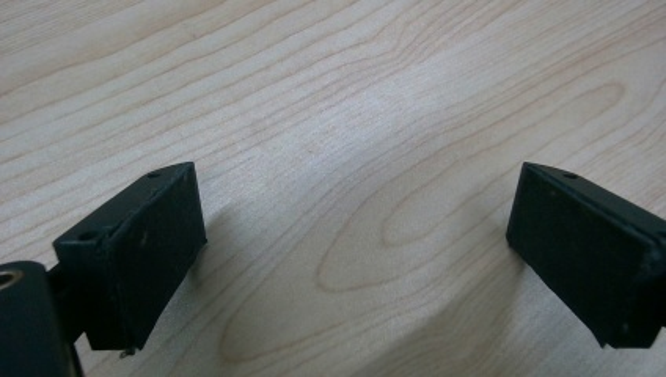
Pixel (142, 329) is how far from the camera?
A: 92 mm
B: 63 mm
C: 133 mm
B

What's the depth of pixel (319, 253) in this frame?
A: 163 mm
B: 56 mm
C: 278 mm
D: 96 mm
D

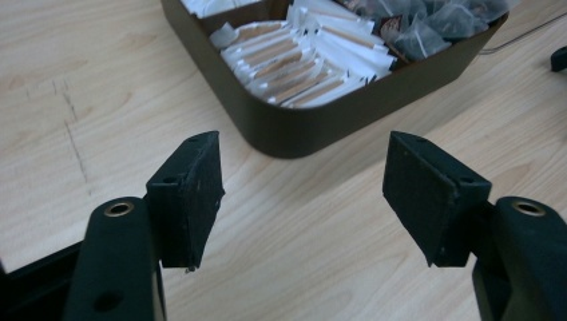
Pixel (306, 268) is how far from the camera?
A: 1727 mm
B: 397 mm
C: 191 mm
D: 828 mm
C

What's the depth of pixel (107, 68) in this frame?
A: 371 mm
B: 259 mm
B

